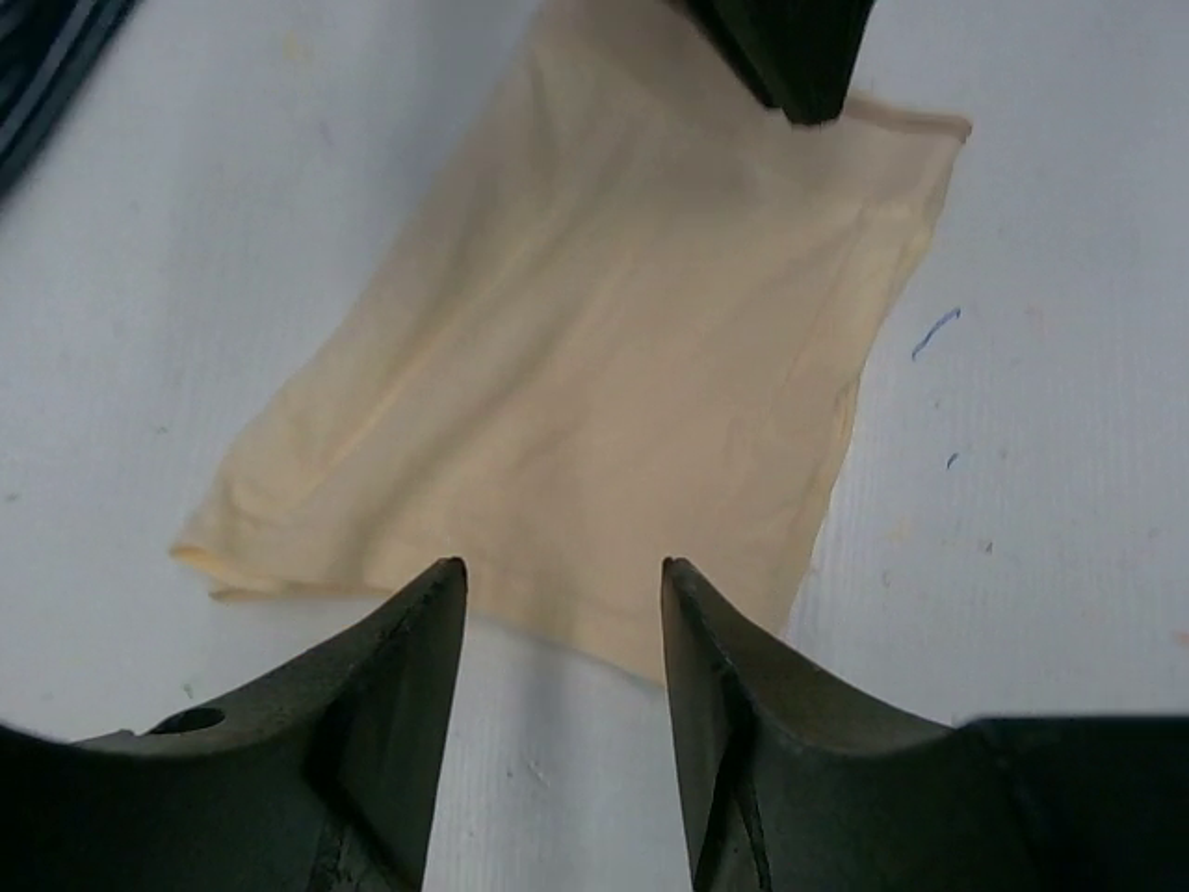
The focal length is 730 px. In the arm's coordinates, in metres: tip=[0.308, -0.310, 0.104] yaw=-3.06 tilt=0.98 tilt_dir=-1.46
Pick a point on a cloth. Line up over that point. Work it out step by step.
Cloth: pixel (587, 380)
Where the gripper would land: (591, 563)
Error right in the picture: about -0.001 m
Error up in the picture: about 0.062 m
Picture right, in the arm's axes = (cos(yaw), sin(yaw)) = (cos(-3.06), sin(-3.06)) = (-0.997, -0.082)
Picture up, in the arm's axes = (-sin(yaw), cos(yaw)) = (0.082, -0.997)
Move = error right * picture right + error up * picture up = -0.001 * (-0.997, -0.082) + 0.062 * (0.082, -0.997) = (0.006, -0.062) m
Goal = tip + move = (0.308, -0.310) + (0.006, -0.062) = (0.314, -0.372) m
Distance to move = sqrt(0.006^2 + (-0.062)^2) = 0.062 m
Lined up already (within 0.02 m)? 0.062 >= 0.02, so no
